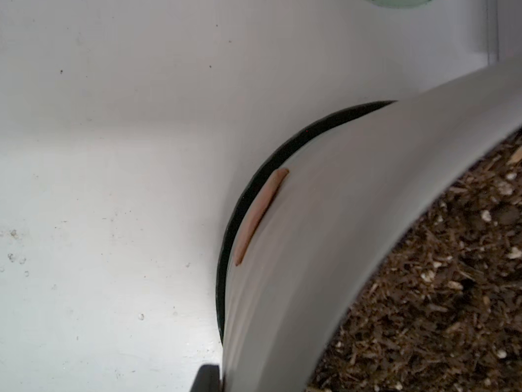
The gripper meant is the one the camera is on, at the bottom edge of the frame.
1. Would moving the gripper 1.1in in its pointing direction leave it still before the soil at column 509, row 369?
Yes.
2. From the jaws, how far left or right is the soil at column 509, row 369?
Right: 0.125m.
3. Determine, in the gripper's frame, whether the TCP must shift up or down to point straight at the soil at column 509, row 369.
Down.
